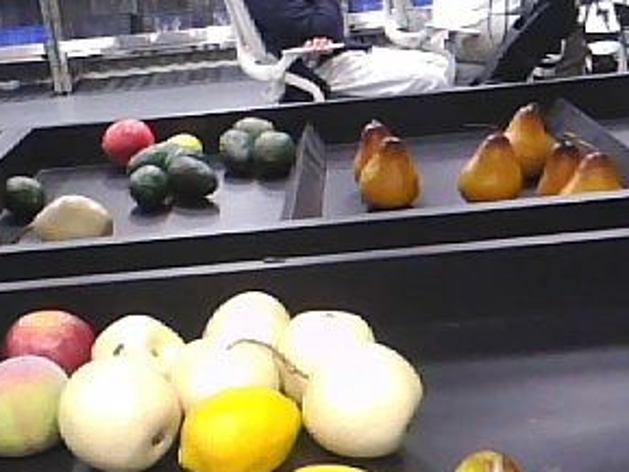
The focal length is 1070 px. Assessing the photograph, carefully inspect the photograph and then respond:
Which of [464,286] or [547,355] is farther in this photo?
[464,286]

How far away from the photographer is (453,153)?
1.634m

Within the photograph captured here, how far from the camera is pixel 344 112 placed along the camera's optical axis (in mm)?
1753

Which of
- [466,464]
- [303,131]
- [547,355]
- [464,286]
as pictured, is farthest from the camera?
[303,131]

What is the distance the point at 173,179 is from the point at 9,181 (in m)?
0.220

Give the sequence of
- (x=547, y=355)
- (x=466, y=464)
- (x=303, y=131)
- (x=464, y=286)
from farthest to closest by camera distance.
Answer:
(x=303, y=131), (x=464, y=286), (x=547, y=355), (x=466, y=464)

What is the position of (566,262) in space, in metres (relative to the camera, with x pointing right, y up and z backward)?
(0.224, -0.024, -0.974)

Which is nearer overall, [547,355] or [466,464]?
[466,464]

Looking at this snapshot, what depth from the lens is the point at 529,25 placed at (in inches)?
105.65

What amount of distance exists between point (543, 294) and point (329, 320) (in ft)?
0.827

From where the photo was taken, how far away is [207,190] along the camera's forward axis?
4.810ft

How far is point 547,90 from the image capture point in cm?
175.4

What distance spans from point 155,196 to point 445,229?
50.9cm

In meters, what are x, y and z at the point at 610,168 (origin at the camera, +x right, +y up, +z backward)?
(0.313, 0.070, -1.175)

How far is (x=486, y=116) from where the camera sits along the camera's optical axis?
5.763 ft

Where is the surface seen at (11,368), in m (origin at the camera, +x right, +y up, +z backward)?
(-0.227, -0.100, -0.793)

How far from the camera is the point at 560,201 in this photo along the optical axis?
107.5cm

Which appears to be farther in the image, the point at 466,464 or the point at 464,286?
the point at 464,286

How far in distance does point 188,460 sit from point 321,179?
0.855 metres

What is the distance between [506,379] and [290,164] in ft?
2.590

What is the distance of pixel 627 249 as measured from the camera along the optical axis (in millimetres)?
972

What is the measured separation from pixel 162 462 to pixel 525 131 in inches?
31.99

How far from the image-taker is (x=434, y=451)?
2.469 ft
